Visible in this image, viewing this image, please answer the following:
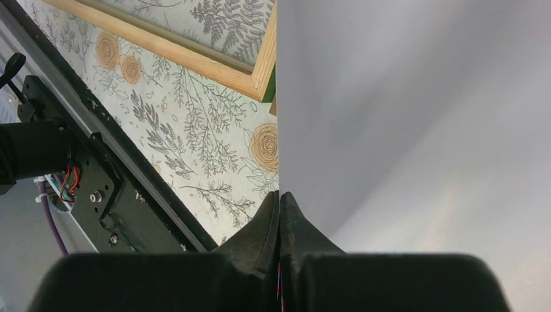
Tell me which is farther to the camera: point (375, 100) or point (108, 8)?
point (108, 8)

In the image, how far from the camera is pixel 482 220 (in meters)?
0.19

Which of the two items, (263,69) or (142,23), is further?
(142,23)

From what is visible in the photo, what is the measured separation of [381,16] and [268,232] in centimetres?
16.9

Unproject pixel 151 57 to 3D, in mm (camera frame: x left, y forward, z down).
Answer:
(119, 304, -94)

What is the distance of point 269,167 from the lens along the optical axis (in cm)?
26.0

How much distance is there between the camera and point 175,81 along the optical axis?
294 mm

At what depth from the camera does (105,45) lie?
333 mm

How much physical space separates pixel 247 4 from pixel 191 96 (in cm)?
9.4

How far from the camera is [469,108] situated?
0.605 feet

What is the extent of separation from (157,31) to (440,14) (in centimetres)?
22.7

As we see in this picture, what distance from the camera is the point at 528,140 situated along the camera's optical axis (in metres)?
0.17

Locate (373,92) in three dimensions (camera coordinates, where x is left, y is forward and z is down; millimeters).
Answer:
(-66, 211, -43)

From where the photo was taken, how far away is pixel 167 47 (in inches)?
10.51

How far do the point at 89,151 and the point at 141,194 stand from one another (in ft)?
0.28

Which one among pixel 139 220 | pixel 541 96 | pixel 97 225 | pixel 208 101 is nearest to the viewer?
pixel 541 96

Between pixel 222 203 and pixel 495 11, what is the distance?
24.2 cm

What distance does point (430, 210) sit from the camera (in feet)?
0.68

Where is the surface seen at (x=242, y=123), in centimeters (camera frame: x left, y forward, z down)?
(2.8, 26.6, -2.7)

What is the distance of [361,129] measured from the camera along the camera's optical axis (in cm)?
22.3

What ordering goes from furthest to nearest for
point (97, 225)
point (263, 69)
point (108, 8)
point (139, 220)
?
point (97, 225) > point (139, 220) > point (108, 8) > point (263, 69)

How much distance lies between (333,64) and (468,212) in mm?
132

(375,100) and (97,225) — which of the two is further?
(97,225)
